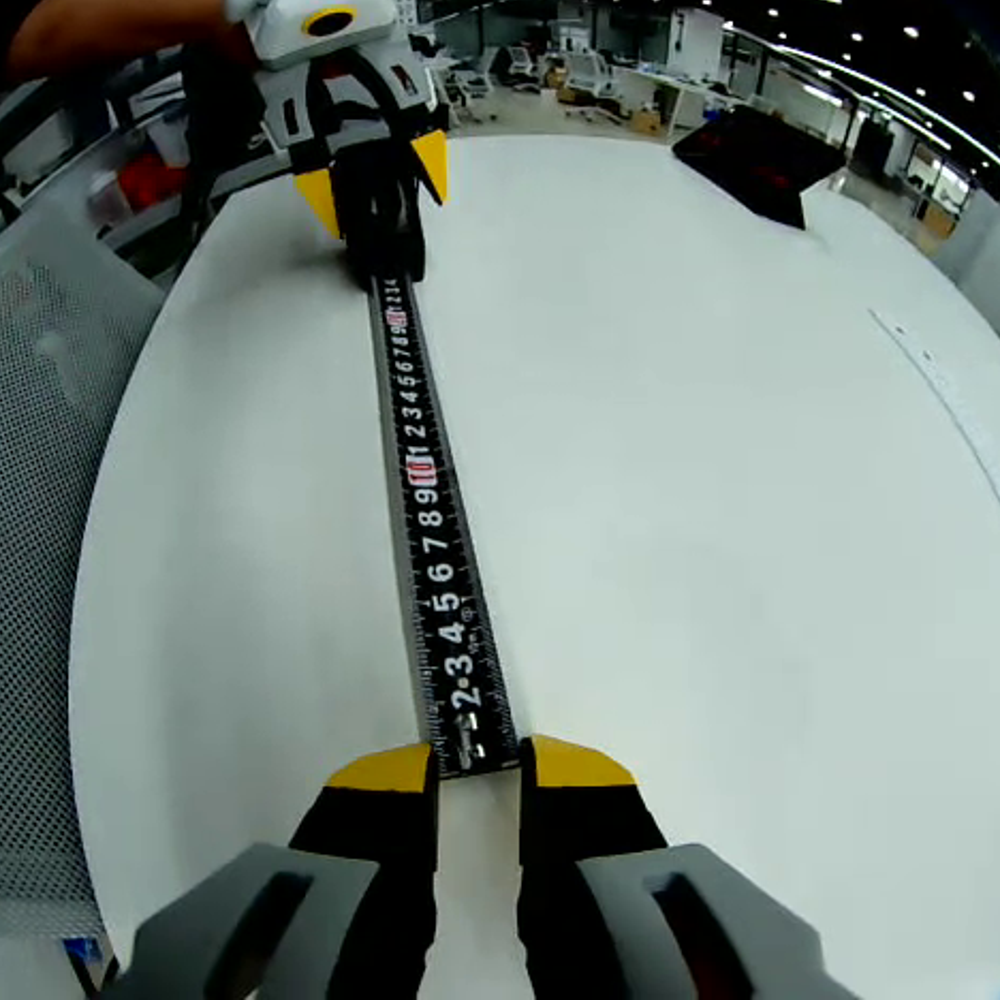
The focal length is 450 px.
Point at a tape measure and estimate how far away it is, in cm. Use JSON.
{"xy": [469, 723], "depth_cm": 11.7}
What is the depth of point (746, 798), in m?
0.110
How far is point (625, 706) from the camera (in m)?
0.129
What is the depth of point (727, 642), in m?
0.136
